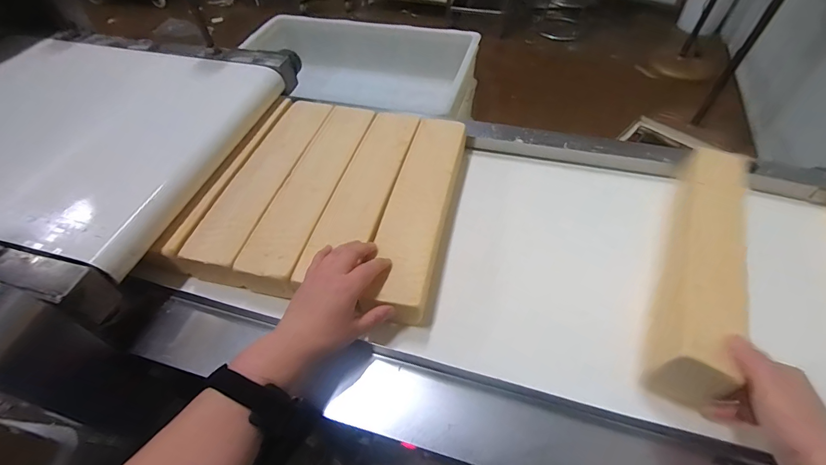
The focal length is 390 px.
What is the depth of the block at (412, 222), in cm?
56.0
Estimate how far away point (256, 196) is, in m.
0.58
